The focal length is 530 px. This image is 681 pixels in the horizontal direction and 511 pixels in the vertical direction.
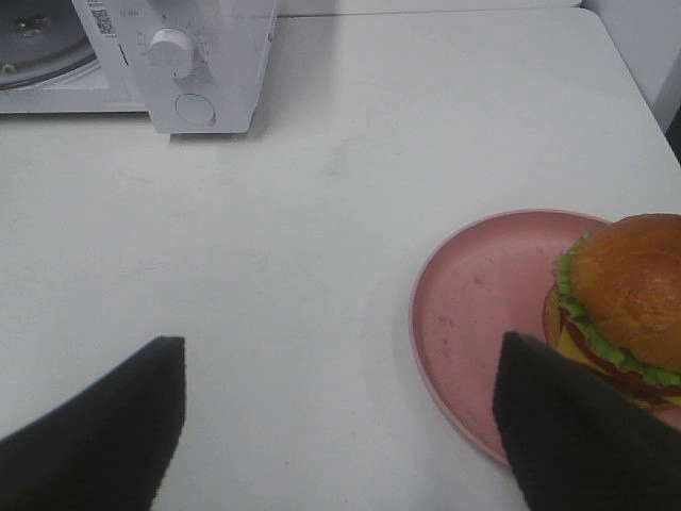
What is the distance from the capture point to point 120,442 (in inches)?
3.43

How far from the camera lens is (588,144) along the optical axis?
50.7cm

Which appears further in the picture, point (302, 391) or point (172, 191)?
point (172, 191)

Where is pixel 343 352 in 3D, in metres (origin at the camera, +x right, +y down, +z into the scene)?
(0.002, 0.085, 0.381)

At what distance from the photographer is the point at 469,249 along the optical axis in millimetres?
409

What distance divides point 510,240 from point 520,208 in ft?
0.19

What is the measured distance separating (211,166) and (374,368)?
0.26 meters

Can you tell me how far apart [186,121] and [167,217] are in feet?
0.33

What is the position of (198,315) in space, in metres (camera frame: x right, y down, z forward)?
(-0.109, 0.062, 0.408)

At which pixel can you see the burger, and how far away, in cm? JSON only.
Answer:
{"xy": [628, 305], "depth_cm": 26.6}

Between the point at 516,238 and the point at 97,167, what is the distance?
39.8cm

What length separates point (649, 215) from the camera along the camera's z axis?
29.0cm

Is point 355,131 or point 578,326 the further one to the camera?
point 355,131

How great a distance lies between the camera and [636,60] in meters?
0.58

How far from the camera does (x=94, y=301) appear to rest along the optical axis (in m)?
0.42

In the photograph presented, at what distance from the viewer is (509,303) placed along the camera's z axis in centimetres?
38.8

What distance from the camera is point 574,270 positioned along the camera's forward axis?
0.31 meters

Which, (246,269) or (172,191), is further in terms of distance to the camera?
(172,191)
